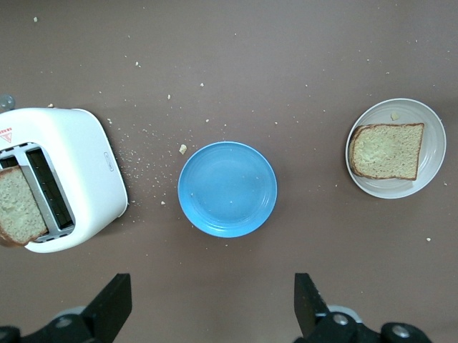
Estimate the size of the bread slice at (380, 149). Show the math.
Physical size ≈ 13.7 cm
Edge pixels: (349, 149), (419, 151)
Size in pixels = √((419 - 349)² + (151 - 149)²) = 70 px
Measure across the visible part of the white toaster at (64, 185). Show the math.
Physical size ≈ 21.1 cm
Edge pixels: (40, 107), (83, 242)
Size in pixels = √((83 - 40)² + (242 - 107)²) = 142 px
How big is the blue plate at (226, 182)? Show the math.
Physical size ≈ 19.6 cm
Edge pixels: (178, 189), (276, 189)
Size in pixels = 276 - 178 = 98 px
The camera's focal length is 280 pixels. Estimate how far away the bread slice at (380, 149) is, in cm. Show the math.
Distance = focal length × physical size / size in pixels = 280 × 13.7 / 70 = 54.8 cm
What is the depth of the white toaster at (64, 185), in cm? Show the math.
Distance = focal length × physical size / size in pixels = 280 × 21.1 / 142 = 41.6 cm
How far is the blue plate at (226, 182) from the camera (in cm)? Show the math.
Distance = focal length × physical size / size in pixels = 280 × 19.6 / 98 = 56.0 cm
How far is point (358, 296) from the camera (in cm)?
61.9
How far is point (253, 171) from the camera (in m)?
0.561
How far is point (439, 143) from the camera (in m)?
0.538
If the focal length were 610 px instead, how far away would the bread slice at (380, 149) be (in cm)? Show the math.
Distance = focal length × physical size / size in pixels = 610 × 13.7 / 70 = 119.4 cm
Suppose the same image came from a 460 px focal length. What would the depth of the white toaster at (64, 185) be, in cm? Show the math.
Distance = focal length × physical size / size in pixels = 460 × 21.1 / 142 = 68.4 cm
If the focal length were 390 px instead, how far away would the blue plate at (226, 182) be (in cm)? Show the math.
Distance = focal length × physical size / size in pixels = 390 × 19.6 / 98 = 78.0 cm
